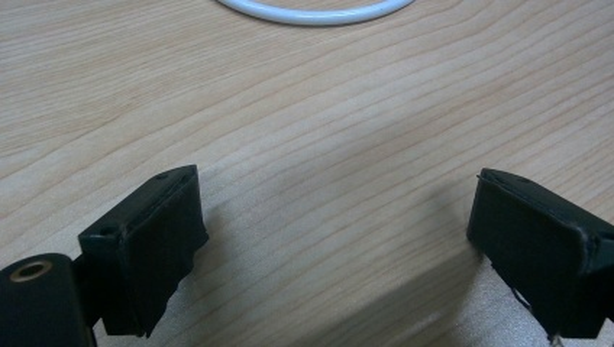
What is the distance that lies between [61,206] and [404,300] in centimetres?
12.9

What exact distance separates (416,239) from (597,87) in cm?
11.8

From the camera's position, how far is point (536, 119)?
13.6 cm

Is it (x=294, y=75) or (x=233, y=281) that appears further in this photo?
(x=294, y=75)

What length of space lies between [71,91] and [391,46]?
0.150 meters

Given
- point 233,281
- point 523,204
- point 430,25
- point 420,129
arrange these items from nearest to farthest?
point 523,204 → point 233,281 → point 420,129 → point 430,25

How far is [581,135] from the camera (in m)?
0.133

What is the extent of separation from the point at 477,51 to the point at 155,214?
159 mm

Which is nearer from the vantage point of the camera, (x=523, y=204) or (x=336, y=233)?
(x=523, y=204)

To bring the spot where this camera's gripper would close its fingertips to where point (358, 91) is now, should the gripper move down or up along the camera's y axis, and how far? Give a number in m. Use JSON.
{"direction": "up", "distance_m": 0.044}

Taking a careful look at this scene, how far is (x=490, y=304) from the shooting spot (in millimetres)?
104

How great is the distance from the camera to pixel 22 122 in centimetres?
13.3

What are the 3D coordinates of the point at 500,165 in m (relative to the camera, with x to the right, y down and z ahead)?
(0.078, -0.003, 0.126)

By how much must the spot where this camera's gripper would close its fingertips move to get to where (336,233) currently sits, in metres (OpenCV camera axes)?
(0.001, 0.014, 0.000)

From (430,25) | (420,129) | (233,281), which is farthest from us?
(430,25)

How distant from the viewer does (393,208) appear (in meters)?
0.118

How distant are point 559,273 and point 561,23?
15.9 cm

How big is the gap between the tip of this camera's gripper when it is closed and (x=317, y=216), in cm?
1.0

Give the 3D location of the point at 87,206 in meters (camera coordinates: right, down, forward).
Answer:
(-0.083, 0.012, 0.117)

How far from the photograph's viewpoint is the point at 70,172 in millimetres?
123

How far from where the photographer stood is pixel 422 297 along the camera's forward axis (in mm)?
105

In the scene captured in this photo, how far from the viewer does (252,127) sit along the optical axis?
0.132m

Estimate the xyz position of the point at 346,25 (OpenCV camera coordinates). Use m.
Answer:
(0.020, -0.075, 0.158)

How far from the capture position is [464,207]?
4.66 inches

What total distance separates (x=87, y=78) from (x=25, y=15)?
0.191 ft

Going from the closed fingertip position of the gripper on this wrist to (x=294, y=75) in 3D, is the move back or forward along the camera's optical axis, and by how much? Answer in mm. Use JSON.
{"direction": "forward", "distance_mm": 31}

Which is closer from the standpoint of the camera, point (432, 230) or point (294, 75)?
point (432, 230)
